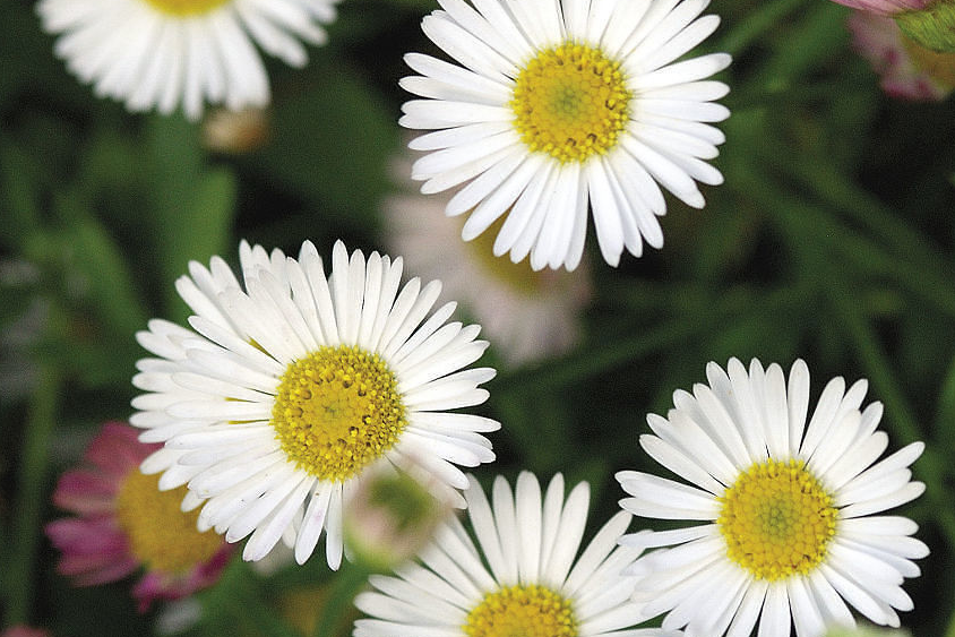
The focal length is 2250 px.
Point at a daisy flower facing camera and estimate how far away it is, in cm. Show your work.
Pixel: (306, 393)
Edge pixels: (131, 422), (493, 371)
Span in pixels = √((493 - 131)² + (422 - 371)²) = 366 px
Real span ≈ 1.9 cm
Distance from the camera = focal length × real span / span in pixels = 2250 × 1.9 / 366 = 11.7 cm
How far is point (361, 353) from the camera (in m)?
0.120
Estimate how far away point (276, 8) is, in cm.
14.3
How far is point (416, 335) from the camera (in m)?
0.118
